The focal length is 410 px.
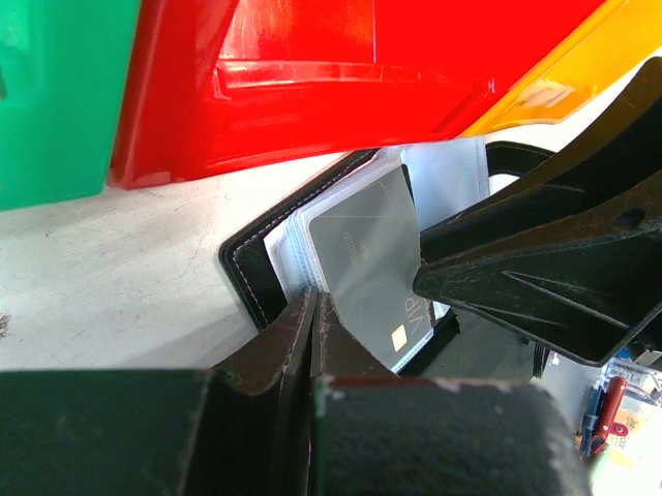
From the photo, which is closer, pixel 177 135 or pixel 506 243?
pixel 177 135

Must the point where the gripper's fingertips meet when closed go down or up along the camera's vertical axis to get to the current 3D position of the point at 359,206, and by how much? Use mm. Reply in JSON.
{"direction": "up", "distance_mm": 35}

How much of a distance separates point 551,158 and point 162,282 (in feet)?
0.53

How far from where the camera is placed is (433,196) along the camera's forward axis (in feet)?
0.64

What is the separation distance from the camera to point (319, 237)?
143 millimetres

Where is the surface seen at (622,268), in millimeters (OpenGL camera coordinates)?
(108, -6, -149)

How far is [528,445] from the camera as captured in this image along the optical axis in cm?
3.0

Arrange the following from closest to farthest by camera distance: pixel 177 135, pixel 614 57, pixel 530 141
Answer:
pixel 177 135 → pixel 614 57 → pixel 530 141

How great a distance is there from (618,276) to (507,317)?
0.141 feet

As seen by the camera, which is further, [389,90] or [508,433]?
[389,90]

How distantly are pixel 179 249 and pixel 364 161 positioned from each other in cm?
7.9

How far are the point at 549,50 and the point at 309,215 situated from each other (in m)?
0.09

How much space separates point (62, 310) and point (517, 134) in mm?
267

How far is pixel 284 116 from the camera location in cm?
8.3

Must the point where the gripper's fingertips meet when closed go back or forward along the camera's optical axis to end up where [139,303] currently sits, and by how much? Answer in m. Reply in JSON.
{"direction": "back", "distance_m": 0.038}

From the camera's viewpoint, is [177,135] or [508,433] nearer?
[508,433]

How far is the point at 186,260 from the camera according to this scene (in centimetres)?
11.9

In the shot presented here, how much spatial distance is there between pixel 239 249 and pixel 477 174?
14.6cm

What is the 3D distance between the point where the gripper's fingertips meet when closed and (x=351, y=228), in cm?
2.9

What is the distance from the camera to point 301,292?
13.8cm

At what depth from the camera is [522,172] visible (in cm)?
23.3

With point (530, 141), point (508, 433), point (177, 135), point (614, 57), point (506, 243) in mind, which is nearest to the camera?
point (508, 433)

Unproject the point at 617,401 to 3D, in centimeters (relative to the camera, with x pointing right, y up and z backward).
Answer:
(44.1, -22.8, -61.4)

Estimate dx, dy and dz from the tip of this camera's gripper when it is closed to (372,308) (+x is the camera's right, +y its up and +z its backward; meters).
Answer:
(0.023, -0.006, -0.020)

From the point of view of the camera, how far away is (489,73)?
12.4cm

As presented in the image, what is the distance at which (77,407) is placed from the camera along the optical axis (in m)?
0.03

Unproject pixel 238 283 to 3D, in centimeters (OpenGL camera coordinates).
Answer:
(-2.9, -1.0, -13.1)
